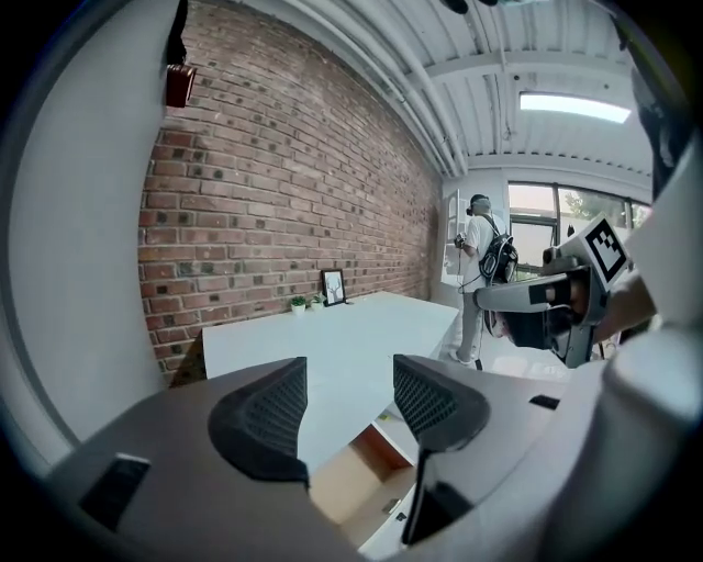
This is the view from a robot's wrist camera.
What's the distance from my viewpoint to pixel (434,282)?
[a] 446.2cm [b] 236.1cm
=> [b]
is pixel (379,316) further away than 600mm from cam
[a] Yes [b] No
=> [a]
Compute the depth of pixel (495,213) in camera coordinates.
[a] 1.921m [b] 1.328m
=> [a]
